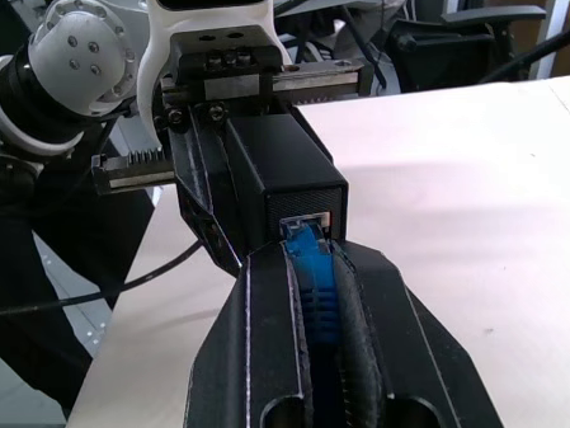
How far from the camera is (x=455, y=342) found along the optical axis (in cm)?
6.8

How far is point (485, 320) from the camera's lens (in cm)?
30.9

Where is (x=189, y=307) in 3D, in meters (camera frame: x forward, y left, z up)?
(0.348, 0.067, -0.066)

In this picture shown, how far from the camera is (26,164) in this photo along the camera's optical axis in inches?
12.05

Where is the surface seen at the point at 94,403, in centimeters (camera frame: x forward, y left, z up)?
(29.7, 11.8, -11.7)

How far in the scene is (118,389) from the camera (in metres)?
0.302

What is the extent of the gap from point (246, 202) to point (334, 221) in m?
0.021

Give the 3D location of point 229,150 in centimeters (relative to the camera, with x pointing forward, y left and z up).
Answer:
(13.5, 1.5, 1.7)

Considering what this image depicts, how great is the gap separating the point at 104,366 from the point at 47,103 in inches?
6.62

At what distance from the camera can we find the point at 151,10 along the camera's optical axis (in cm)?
16.3

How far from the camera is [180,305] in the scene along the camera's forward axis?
351 millimetres

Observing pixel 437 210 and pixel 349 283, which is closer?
pixel 349 283

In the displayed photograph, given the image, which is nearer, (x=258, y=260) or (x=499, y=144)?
(x=258, y=260)

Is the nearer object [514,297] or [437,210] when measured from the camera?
[514,297]

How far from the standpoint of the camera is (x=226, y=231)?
0.402 feet

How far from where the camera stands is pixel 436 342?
67 mm

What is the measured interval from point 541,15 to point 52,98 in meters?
1.008

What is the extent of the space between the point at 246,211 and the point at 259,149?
0.016 meters

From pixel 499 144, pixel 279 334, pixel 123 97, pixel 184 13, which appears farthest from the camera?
pixel 499 144

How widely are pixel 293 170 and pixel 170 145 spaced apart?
5.9 cm

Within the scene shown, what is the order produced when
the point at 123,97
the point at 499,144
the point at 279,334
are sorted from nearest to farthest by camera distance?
the point at 279,334 → the point at 123,97 → the point at 499,144

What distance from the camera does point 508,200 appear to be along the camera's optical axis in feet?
1.351

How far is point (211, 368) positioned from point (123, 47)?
0.743 feet
